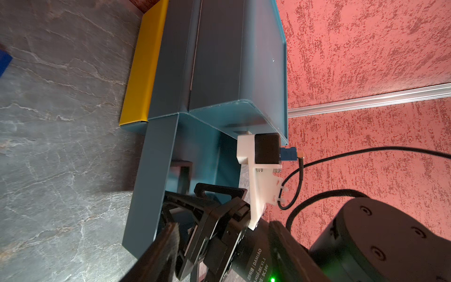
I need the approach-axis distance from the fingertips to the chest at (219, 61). Around 4.5 in forward.
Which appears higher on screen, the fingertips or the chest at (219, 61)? The chest at (219, 61) is higher in the 2D image.
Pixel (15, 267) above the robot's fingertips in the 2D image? No.
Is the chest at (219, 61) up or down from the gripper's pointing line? Move up.
